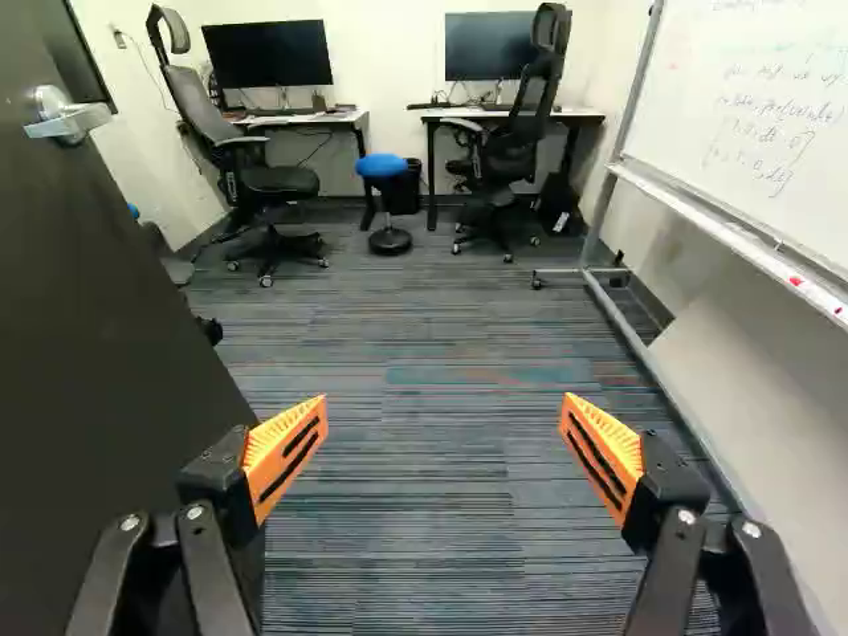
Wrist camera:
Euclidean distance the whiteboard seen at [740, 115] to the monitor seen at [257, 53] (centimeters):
268
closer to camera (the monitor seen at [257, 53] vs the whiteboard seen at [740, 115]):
whiteboard
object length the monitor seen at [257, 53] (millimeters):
793
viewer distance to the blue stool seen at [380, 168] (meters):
1.80
